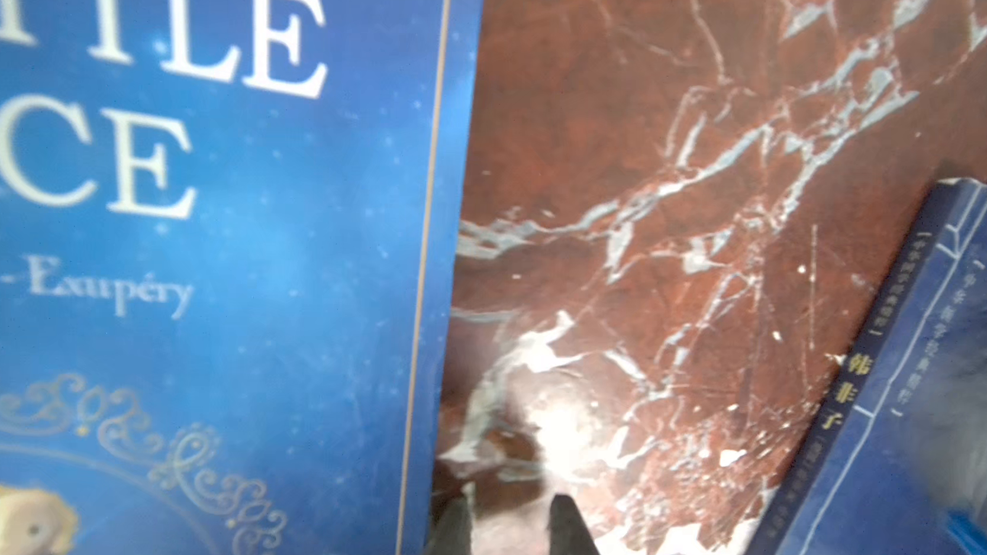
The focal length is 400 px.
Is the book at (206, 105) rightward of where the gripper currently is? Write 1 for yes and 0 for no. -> 0
